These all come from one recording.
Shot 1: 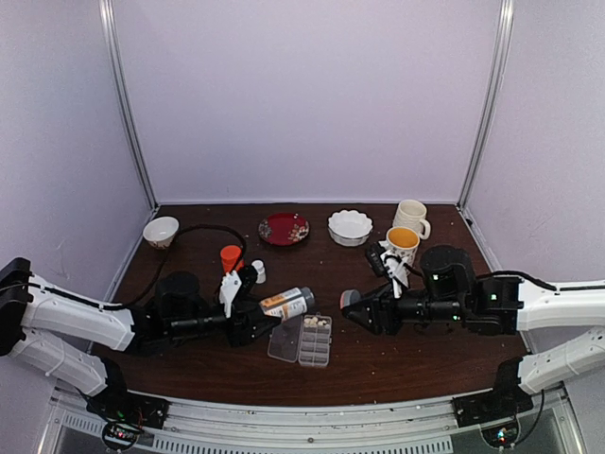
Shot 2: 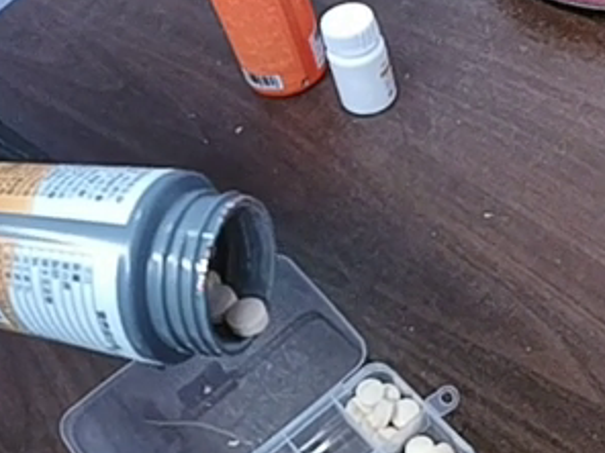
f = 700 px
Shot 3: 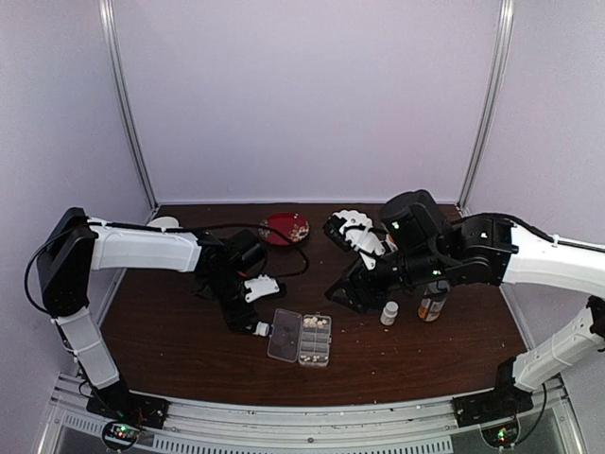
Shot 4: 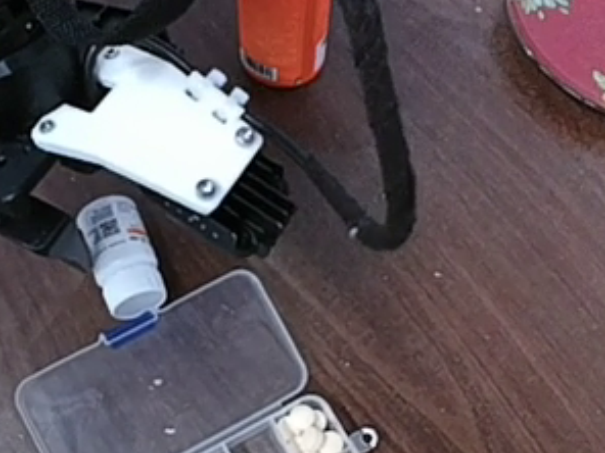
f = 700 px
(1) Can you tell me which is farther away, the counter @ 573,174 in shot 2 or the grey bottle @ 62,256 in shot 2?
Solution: The counter, I'd say.
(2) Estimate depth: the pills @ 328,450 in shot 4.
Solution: I'd estimate 12.2in.
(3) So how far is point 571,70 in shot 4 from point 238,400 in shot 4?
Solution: I'd say 11.9in.
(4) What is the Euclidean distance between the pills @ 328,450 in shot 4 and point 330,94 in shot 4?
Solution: It's about 8.4in.
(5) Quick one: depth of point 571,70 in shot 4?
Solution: 17.1in from the camera.
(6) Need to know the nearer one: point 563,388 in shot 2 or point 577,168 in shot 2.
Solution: Point 563,388 in shot 2 is closer.
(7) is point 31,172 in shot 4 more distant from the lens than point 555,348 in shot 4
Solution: no
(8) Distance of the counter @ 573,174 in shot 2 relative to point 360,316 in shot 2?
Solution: I get 5.2in.
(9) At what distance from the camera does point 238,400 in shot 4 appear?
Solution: Roughly 13.0in.
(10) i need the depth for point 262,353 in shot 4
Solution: About 13.5in from the camera.
